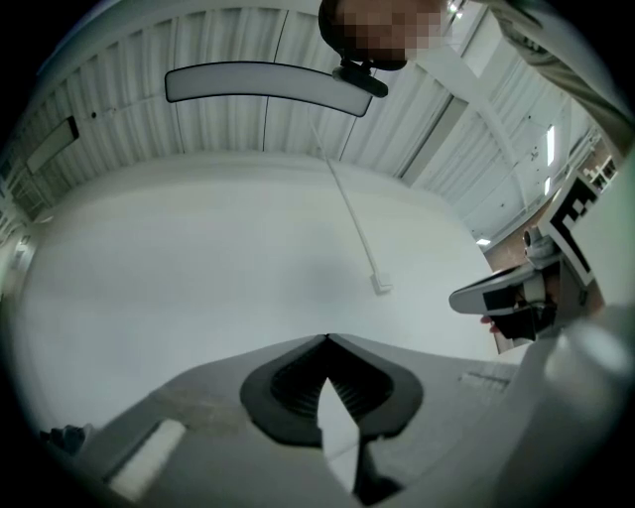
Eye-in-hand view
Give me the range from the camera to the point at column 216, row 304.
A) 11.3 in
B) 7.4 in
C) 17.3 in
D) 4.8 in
C

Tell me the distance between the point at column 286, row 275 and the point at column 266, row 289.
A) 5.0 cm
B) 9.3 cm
B

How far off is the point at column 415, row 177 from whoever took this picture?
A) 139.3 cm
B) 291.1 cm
A

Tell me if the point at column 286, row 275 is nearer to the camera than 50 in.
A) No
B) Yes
B

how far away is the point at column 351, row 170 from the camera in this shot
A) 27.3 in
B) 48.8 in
B

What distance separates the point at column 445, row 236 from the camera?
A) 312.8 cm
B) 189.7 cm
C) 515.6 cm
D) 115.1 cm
D

